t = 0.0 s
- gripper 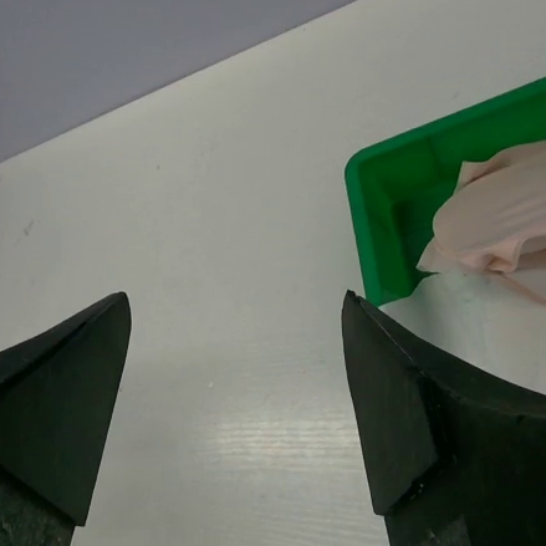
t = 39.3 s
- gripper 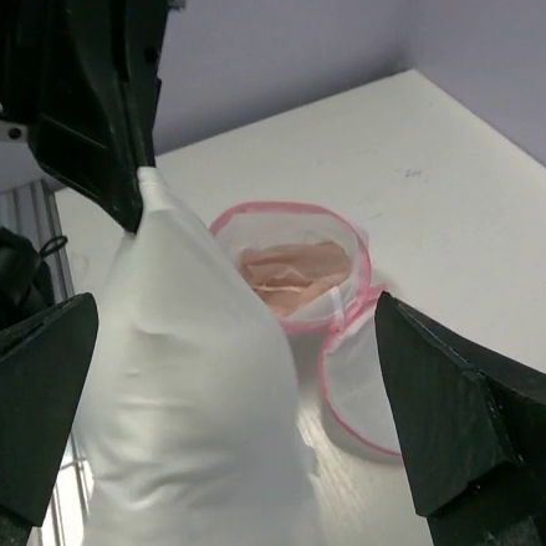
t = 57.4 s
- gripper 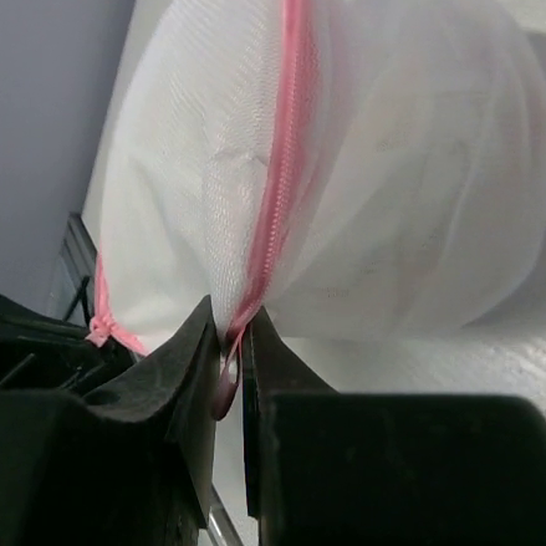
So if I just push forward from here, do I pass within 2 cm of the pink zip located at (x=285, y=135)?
No

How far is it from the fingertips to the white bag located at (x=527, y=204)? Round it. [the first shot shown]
Approximately 24 cm

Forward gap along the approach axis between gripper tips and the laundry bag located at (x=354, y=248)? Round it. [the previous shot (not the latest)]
Approximately 26 cm

